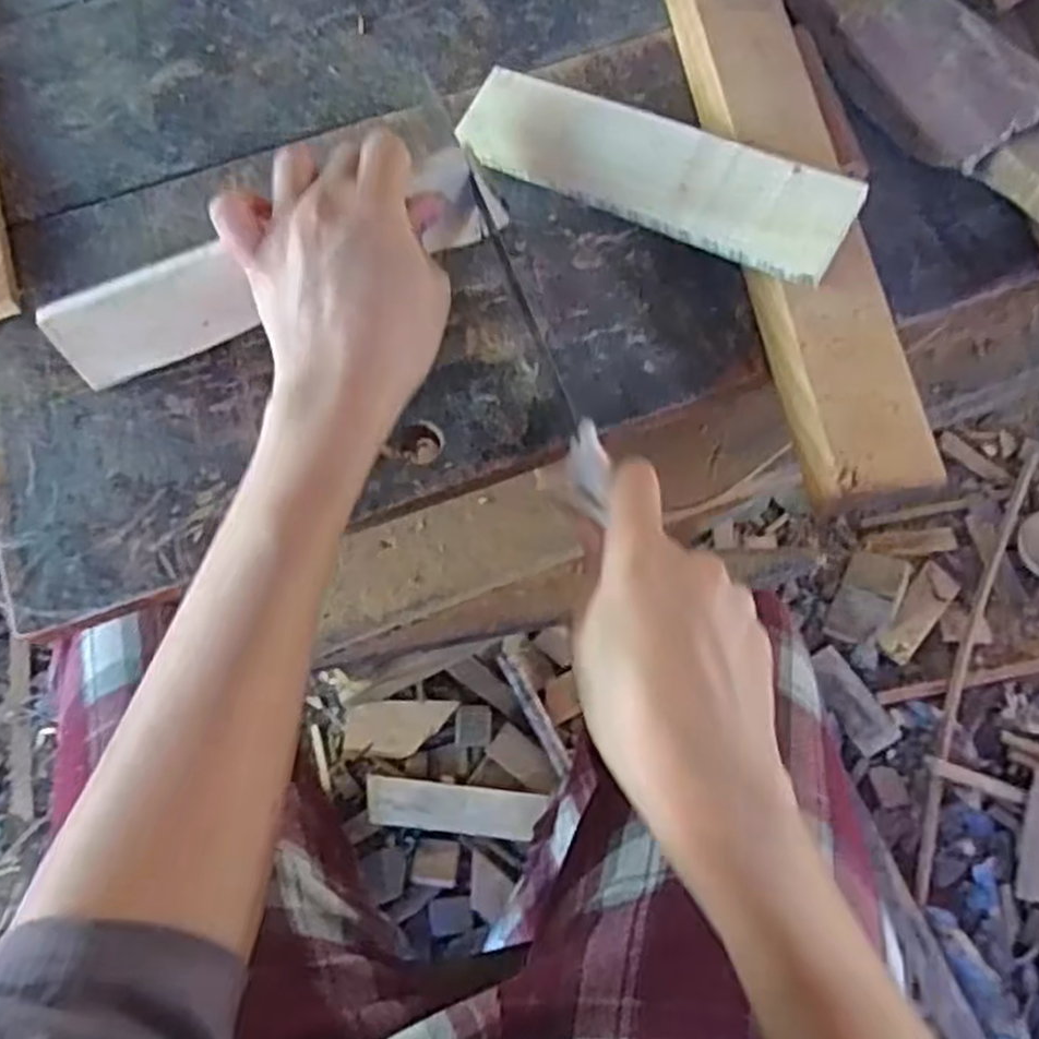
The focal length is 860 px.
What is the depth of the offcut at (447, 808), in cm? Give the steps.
Opposite edges: (366, 799), (540, 819)
Real size ≈ 20.1 cm
Size in the image = √((540 - 366)² + (819 - 799)²) = 175 px
Depth = focal length · real size / size in the image = 860 · 20.1 / 175 = 98.8 cm
